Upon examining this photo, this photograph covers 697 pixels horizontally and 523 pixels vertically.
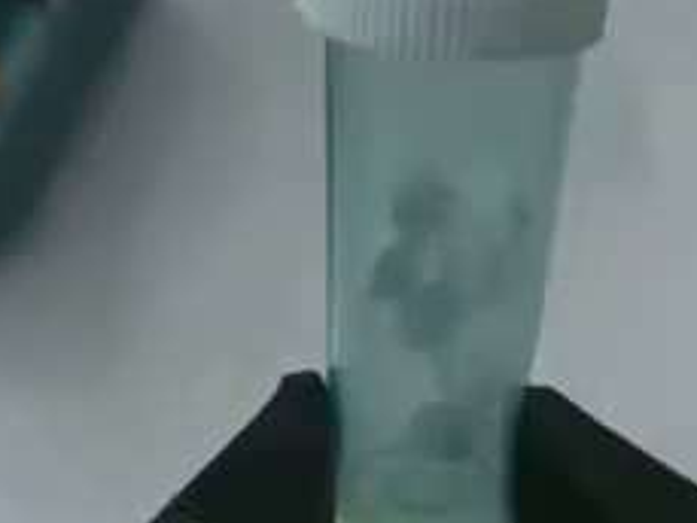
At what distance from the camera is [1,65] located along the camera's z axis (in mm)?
408

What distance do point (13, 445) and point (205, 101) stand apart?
14.5 centimetres

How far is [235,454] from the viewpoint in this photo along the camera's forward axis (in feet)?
0.281

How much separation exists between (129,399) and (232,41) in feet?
0.506

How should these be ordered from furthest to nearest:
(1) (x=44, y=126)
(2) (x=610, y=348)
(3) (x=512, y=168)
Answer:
(1) (x=44, y=126)
(2) (x=610, y=348)
(3) (x=512, y=168)

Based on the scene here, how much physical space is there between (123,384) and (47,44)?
0.135 meters

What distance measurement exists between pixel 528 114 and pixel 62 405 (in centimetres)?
26.4

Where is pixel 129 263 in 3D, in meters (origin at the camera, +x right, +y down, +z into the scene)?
(-0.077, 0.000, 0.343)

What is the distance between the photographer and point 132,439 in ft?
1.007

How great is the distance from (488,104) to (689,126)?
10.56 inches

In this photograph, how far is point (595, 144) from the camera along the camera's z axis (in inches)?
13.05

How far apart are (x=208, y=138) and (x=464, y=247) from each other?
290 mm

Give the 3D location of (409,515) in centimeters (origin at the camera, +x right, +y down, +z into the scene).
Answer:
(0.6, 2.5, 9.9)

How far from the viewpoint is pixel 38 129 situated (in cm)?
36.8

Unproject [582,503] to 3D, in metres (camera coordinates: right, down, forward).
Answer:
(0.019, 0.019, 0.079)

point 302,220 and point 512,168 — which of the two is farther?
point 302,220

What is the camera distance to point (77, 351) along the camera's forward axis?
32.8 cm

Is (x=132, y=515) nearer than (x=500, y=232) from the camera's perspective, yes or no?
No

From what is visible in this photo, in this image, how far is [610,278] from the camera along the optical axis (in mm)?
304

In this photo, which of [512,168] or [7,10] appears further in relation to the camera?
[7,10]

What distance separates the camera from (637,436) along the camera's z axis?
0.277 meters

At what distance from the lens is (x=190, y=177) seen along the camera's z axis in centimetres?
35.8

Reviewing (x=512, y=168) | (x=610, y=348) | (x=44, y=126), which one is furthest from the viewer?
(x=44, y=126)
